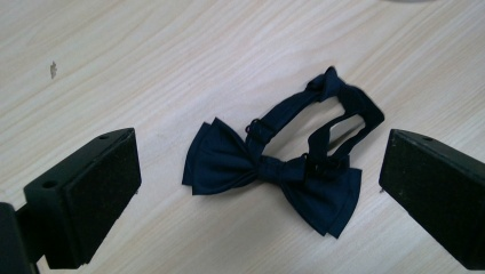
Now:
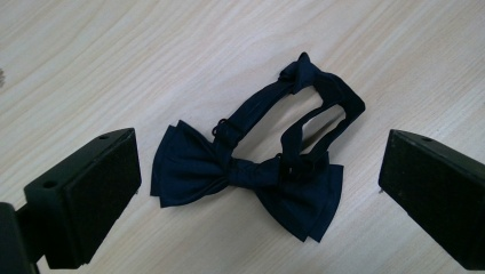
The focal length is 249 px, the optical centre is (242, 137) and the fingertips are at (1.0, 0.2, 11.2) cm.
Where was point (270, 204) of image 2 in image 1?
[294, 200]
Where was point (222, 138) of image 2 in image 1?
[255, 135]
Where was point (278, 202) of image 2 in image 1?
[301, 198]
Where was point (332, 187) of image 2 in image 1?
[351, 188]
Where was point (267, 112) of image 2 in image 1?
[295, 116]
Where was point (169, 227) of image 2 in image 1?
[197, 215]
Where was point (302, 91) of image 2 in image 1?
[327, 100]
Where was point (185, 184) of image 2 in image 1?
[217, 175]
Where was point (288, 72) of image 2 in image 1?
[317, 82]
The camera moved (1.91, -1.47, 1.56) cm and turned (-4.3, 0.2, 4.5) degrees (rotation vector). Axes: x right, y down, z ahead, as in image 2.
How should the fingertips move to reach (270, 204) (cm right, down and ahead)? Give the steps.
Same point in image 1: (294, 200)
Lens distortion: small
Corrected for the turn = (294, 200) rotated by (4.3, -0.2, -4.5) degrees = (296, 176)
Parallax in y = 176 - 204 = -28 px
Pixels from centre = 176 - 137 = 39 px
Depth = (focal length * move down - pixels from centre * move ahead) / parallax = (249 * (-1.47) - 39 * 1.56) / (-28) = (-366.03 - 60.84) / (-28) = -426.87 / (-28) = 15.2 cm
Right of the camera = (x - centre x) * depth / focal length = (270 - 242) * 15.2 / 249 = 1.7 cm
Down from the camera = (y - centre y) * depth / focal length = (204 - 137) * 15.2 / 249 = 4.1 cm
Offset = (right, down, depth) - fingertips = (1.7, 4.1, 15.2) - (1.0, 0.2, 11.2) = (0.7, 3.9, 4.0) cm
Would the fingertips close on that exact spot? no
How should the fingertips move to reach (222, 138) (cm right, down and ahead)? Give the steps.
Same point in image 1: (255, 135)
Lens distortion: small
Corrected for the turn = (255, 135) rotated by (4.3, -0.2, -4.5) degrees = (253, 115)
Parallax in x = 253 - 222 = 31 px
Pixels from centre = 253 - 242 = 11 px
Depth = (focal length * move right - pixels from centre * move ahead) / parallax = (249 * 1.91 - 11 * 1.56) / 31 = (475.59 - 17.16) / 31 = 458.43 / 31 = 14.8 cm
Right of the camera = (x - centre x) * depth / focal length = (222 - 242) * 14.8 / 249 = -1.2 cm
Down from the camera = (y - centre y) * depth / focal length = (138 - 137) * 14.8 / 249 = 0.1 cm
Offset = (right, down, depth) - fingertips = (-1.2, 0.1, 14.8) - (1.0, 0.2, 11.2) = (-2.2, -0.1, 3.6) cm
Would the fingertips close on that exact spot? no
